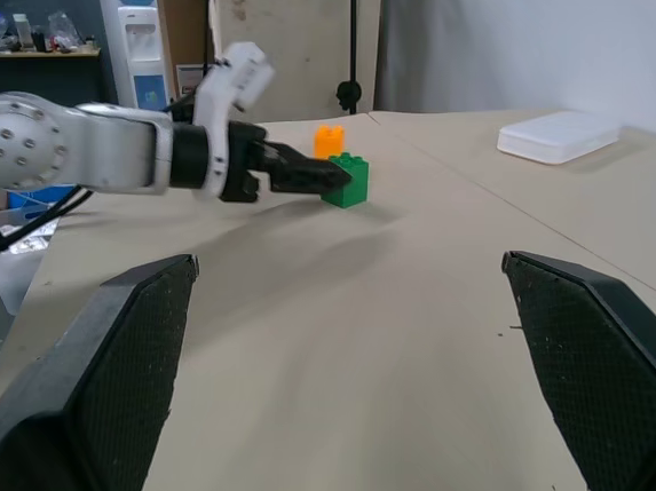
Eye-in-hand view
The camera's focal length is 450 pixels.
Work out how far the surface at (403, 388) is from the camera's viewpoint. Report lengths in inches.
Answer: roughly 8.6 in
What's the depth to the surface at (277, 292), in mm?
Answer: roughly 290 mm
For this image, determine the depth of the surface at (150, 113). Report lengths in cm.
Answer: roughly 30.6 cm
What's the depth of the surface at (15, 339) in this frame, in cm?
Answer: roughly 24.6 cm
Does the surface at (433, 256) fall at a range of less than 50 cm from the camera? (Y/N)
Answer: Y
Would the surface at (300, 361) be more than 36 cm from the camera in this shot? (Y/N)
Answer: N
